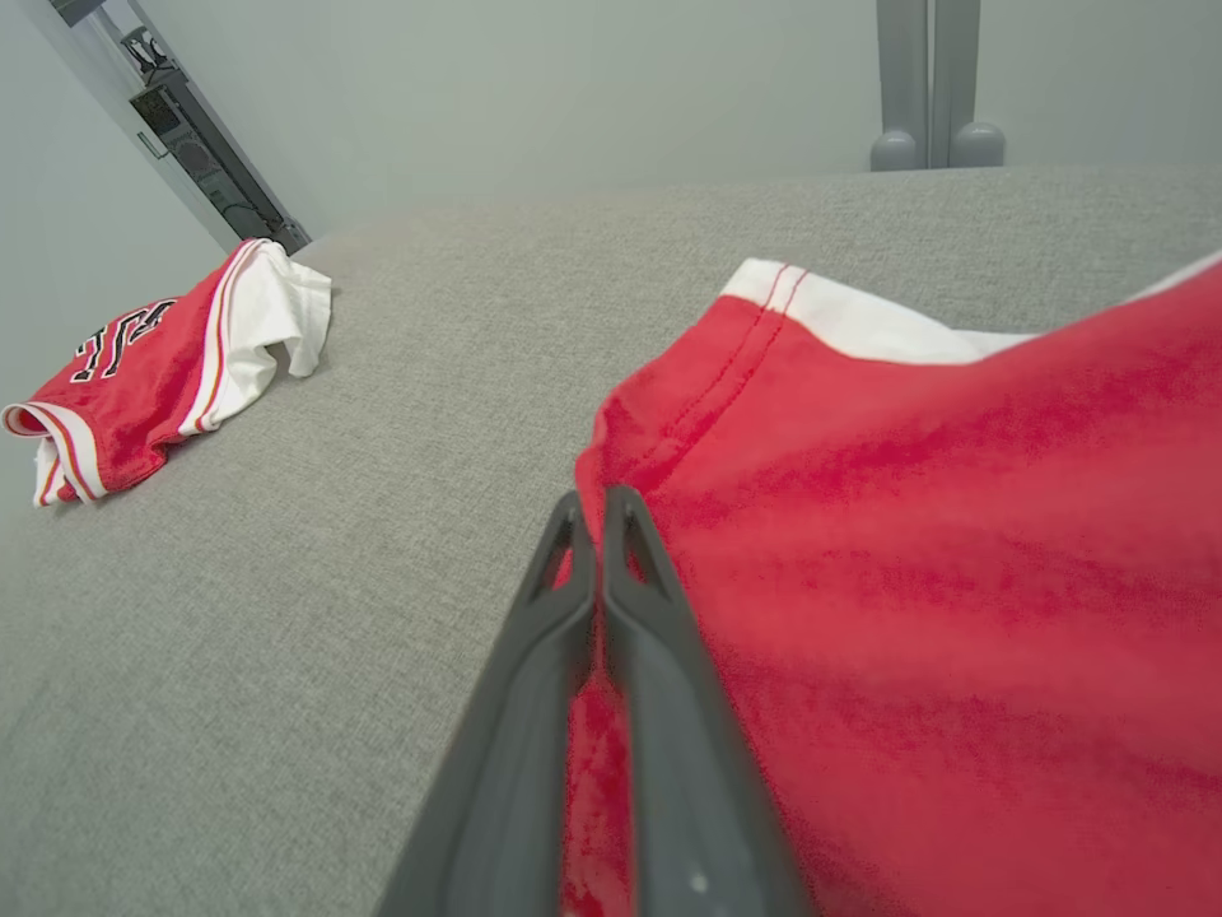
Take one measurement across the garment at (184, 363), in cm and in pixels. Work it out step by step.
Physical span ≈ 21.5 cm
Edge pixels: (36, 458), (323, 275)
Span in pixels = sqrt((323 - 36)^2 + (458 - 275)^2) = 340 px
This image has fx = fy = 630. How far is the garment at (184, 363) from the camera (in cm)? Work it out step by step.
Depth = focal length * physical span / span in pixels = 630 * 21.5 / 340 = 39.8 cm
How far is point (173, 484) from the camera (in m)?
0.33
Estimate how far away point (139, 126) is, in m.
0.77
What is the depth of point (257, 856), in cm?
17.6
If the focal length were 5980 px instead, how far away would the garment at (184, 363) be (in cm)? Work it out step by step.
Depth = focal length * physical span / span in pixels = 5980 * 21.5 / 340 = 378.1 cm
